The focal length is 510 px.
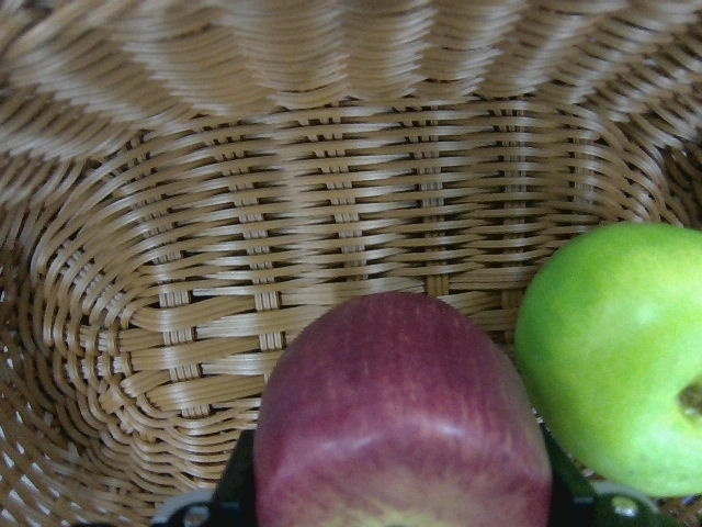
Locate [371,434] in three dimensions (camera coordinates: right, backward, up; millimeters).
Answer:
(4, -113, -38)

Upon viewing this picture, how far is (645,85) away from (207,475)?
21.4cm

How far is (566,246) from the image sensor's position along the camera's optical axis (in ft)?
0.568

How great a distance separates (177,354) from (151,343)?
10mm

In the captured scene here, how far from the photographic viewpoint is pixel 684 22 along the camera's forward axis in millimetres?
138

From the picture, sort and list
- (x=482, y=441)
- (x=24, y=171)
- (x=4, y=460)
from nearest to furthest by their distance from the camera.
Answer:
(x=482, y=441) < (x=24, y=171) < (x=4, y=460)

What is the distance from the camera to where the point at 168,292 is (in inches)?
7.18

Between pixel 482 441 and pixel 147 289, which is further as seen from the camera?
pixel 147 289

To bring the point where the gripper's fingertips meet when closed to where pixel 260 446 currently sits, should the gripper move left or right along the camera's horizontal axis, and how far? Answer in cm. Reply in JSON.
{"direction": "left", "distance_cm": 3.4}

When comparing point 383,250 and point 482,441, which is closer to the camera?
point 482,441

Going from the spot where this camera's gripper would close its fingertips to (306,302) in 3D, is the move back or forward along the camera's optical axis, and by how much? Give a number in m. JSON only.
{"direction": "forward", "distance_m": 0.029}

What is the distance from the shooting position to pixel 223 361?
0.192m

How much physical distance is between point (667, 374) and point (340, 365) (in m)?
0.092

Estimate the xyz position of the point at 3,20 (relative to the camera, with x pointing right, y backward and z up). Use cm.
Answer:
(-7.3, -10.5, 5.1)

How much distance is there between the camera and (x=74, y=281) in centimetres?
17.8

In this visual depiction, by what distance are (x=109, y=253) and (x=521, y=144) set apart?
151 millimetres

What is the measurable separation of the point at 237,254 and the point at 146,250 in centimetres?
3.1

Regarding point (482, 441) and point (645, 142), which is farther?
point (645, 142)

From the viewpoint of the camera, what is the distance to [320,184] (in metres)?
0.181

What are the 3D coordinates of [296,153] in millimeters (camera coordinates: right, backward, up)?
(-20, -176, 38)

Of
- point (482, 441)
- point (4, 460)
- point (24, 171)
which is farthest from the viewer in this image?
point (4, 460)

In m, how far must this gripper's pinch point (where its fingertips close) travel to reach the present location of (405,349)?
0.046

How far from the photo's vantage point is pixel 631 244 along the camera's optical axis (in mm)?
155

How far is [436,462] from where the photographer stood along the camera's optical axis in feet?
0.366

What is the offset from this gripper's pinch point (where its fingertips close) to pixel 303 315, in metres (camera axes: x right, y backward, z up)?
(-0.030, -0.030, 0.038)

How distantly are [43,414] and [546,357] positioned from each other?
0.593 ft

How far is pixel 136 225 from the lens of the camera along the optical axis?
175 mm
